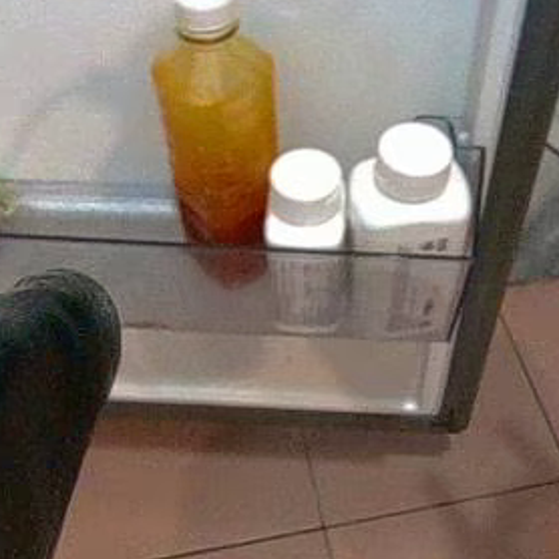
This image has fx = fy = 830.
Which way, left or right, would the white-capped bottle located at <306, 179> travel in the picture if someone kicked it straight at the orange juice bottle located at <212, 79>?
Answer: Left.
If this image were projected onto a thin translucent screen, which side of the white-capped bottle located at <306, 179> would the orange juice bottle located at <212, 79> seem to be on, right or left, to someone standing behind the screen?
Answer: Right.
